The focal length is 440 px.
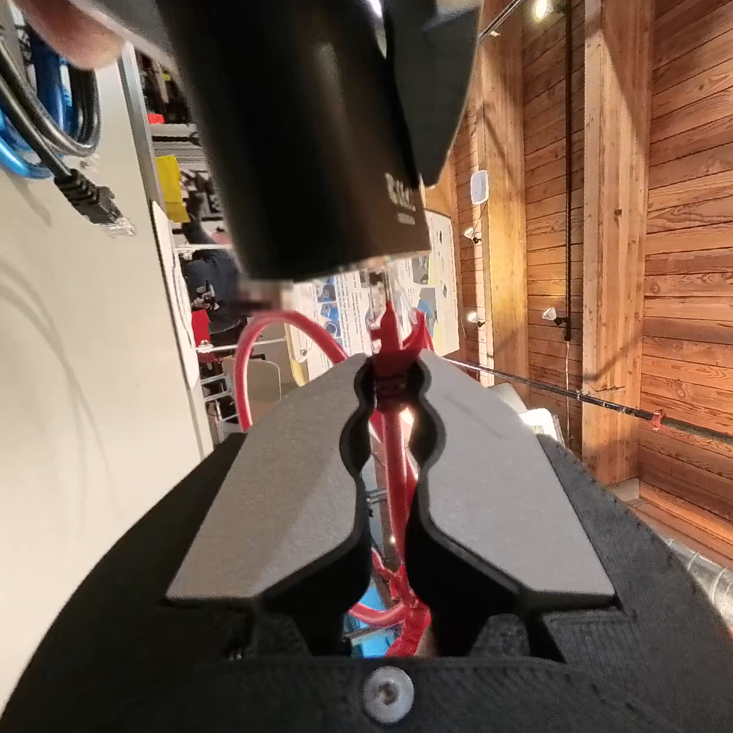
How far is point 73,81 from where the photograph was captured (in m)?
0.233

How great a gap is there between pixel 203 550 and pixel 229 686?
0.024m

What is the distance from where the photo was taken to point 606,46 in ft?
8.054

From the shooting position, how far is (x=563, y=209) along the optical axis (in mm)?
3417

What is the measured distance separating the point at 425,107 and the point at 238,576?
0.096m

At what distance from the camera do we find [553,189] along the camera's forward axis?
11.461ft

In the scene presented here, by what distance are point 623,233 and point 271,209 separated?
10.399 ft

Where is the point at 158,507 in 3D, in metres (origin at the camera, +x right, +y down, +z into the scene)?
(-0.036, 0.025, 0.079)

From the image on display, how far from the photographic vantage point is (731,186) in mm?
2211

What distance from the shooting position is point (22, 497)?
14.6 cm

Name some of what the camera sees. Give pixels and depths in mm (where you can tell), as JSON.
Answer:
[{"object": "black plug", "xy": [94, 202], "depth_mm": 197}, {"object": "black cord", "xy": [57, 145]}, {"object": "bench", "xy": [11, 403], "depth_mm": 151}]

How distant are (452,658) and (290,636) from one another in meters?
0.021

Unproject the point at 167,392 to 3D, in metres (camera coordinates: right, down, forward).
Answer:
(-0.183, 0.028, 0.429)

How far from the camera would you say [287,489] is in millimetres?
82

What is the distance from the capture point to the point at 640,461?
296.3cm
